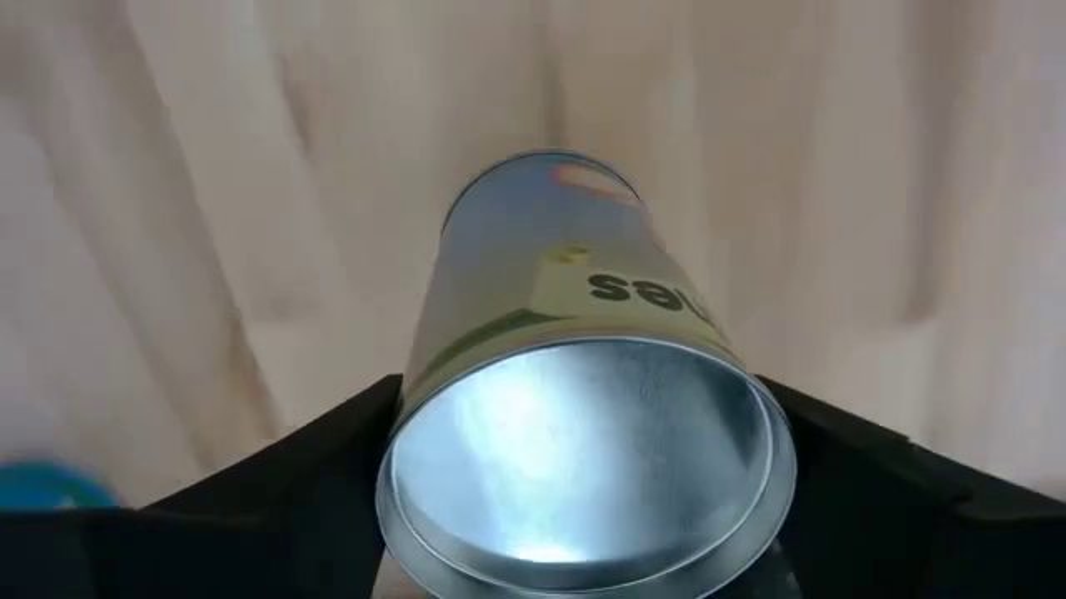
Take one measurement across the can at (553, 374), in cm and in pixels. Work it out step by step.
Actual size ≈ 5.0 cm
Edge pixels: (405, 374), (748, 374)
Size in pixels = 748 − 405 = 343 px
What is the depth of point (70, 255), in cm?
19.7
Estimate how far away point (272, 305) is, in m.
0.207
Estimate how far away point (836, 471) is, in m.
0.075
